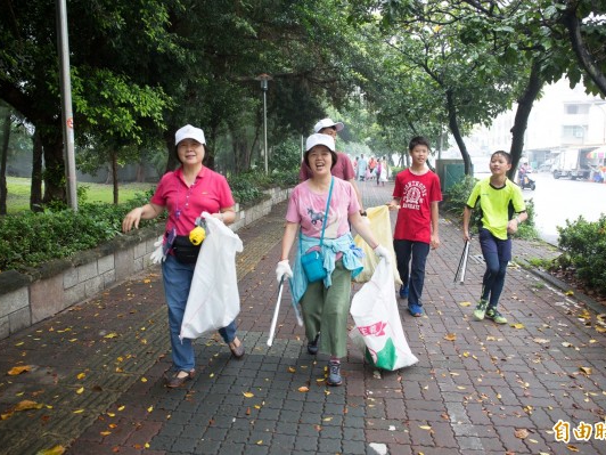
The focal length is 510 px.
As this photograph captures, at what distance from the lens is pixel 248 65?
44.6 feet

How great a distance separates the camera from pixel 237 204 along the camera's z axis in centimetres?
1211

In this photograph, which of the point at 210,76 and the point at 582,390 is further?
the point at 210,76

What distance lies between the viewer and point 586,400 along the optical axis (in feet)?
11.8

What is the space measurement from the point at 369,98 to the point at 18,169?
34504 millimetres

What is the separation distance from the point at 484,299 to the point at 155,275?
445 centimetres

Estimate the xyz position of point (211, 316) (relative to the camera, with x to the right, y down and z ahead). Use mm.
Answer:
(-683, 663, 3800)

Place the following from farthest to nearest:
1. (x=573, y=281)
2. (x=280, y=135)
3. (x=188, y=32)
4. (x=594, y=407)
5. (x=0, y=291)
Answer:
1. (x=280, y=135)
2. (x=188, y=32)
3. (x=573, y=281)
4. (x=0, y=291)
5. (x=594, y=407)

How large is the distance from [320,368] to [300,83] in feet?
51.3

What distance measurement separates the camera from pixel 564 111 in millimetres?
60742

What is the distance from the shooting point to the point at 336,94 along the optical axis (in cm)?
1832

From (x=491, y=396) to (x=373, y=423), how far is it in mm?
988

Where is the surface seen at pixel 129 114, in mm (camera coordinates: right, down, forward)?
(-2638, -1714, 7767)

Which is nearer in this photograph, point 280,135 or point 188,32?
point 188,32

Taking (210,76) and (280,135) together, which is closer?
(210,76)

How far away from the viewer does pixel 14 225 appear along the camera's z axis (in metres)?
5.43

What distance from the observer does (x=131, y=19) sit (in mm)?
7974

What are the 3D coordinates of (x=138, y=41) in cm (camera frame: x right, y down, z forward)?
(-268, -302, 831)

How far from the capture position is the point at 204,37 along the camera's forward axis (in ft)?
36.9

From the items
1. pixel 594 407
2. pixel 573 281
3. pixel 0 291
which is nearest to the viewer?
pixel 594 407

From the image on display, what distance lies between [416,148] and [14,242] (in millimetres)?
4210

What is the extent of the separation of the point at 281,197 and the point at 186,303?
50.0 ft

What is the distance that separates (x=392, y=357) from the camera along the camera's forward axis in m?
4.01
